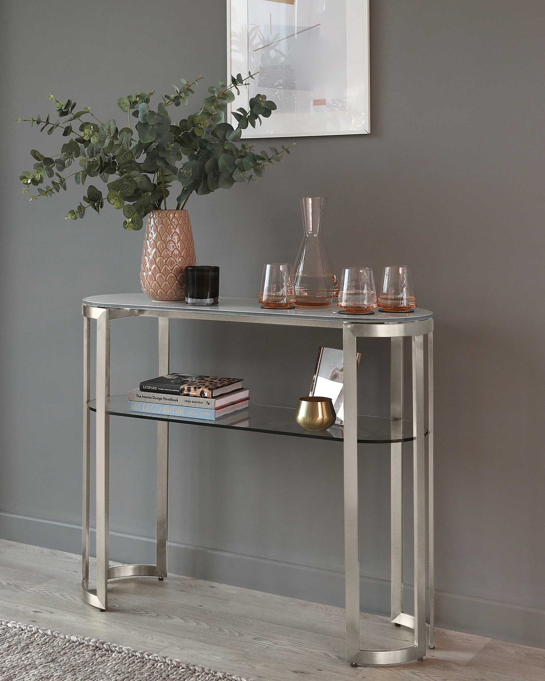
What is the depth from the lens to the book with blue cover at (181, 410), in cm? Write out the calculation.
Opposite edges: (129, 409), (248, 406)
Actual size across the view ≈ 34.9 cm
Size in the image = √((248 − 129)² + (409 − 406)²) = 119 px
Focal length ≈ 720 px
Distance = focal length × actual size ÷ size in the image = 720 × 34.9 ÷ 119 = 211.2 cm
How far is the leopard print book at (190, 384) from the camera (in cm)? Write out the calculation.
Opposite edges: (141, 382), (239, 389)
Actual size across the view ≈ 29.2 cm
Size in the image = √((239 − 141)² + (389 − 382)²) = 98 px
Distance = focal length × actual size ÷ size in the image = 720 × 29.2 ÷ 98 = 214.5 cm
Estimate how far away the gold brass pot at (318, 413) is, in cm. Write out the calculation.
Opposite edges: (295, 415), (336, 415)
Actual size across the view ≈ 11.0 cm
Size in the image = 336 − 295 = 41 px
Distance = focal length × actual size ÷ size in the image = 720 × 11.0 ÷ 41 = 193.2 cm
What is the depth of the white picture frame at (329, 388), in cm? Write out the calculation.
Opposite edges: (336, 349), (336, 424)
Actual size across the view ≈ 21.4 cm
Size in the image = 424 − 349 = 75 px
Distance = focal length × actual size ÷ size in the image = 720 × 21.4 ÷ 75 = 205.4 cm
